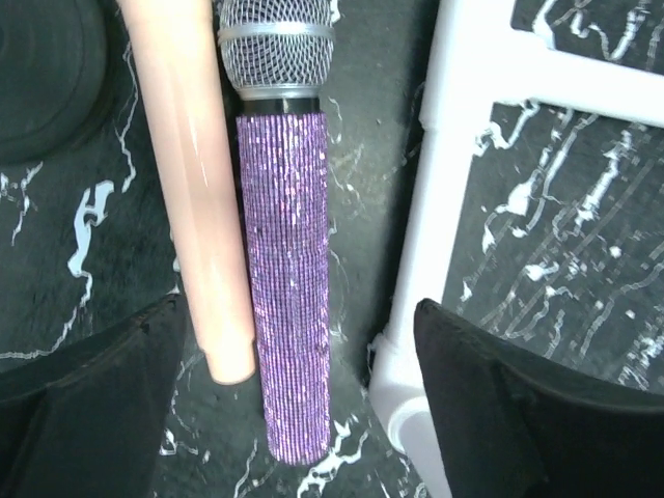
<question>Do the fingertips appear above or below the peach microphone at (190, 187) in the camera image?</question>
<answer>below</answer>
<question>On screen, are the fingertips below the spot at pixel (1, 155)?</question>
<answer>yes</answer>
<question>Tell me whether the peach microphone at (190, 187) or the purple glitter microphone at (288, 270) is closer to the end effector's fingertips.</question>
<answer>the purple glitter microphone</answer>
